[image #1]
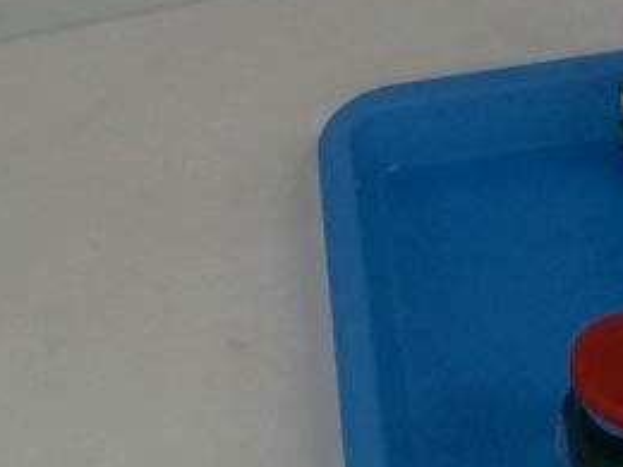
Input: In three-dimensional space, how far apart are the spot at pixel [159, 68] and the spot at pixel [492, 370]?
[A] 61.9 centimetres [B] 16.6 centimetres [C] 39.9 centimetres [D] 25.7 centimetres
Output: D
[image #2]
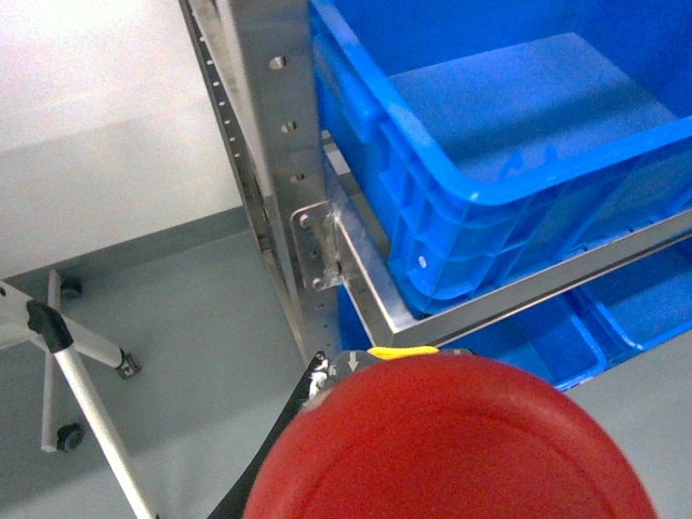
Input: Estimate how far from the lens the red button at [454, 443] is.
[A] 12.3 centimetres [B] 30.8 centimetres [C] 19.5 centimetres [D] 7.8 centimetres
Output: D
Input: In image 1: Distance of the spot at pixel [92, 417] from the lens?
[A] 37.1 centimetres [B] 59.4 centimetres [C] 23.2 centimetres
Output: A
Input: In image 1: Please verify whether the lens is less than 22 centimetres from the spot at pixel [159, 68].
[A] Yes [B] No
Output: B
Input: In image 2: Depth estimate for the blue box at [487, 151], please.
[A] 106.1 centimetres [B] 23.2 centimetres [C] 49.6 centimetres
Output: C
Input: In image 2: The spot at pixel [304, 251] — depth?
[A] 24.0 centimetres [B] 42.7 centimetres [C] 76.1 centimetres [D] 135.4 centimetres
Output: B
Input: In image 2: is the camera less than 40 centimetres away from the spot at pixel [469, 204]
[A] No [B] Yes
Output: B
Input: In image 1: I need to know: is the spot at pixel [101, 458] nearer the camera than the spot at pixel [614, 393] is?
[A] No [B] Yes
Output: A
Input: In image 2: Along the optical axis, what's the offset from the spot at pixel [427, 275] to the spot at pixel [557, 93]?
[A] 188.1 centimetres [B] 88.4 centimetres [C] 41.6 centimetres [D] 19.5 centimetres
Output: D
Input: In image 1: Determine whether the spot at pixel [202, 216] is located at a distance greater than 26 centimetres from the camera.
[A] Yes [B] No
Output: A
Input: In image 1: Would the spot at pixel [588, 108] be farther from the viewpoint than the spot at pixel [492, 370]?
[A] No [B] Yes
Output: B
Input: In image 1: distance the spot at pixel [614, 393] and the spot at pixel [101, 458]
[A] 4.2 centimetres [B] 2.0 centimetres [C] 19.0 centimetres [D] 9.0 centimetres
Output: C
